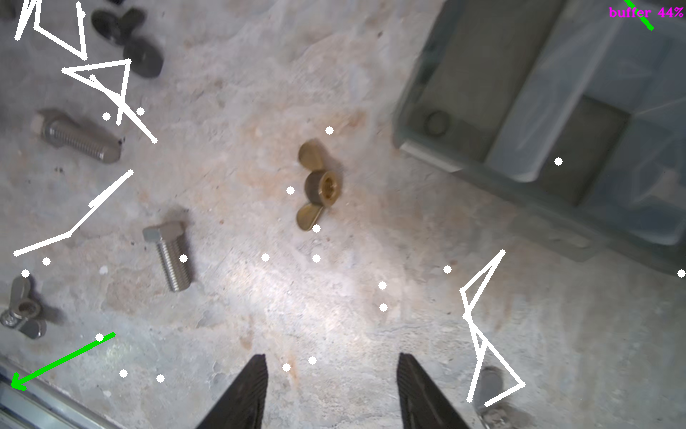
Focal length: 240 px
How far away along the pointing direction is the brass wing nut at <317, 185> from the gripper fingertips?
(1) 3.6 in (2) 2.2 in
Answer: 1
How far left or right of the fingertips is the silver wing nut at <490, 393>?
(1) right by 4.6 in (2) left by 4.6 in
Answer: 1
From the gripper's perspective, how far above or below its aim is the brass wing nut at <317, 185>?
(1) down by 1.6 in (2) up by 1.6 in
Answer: 2
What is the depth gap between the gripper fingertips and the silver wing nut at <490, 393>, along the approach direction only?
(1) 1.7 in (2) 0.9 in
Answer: 1
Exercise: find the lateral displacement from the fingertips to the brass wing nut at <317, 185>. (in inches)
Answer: left by 0.3 in
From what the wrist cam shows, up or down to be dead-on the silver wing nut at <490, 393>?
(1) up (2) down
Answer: 2
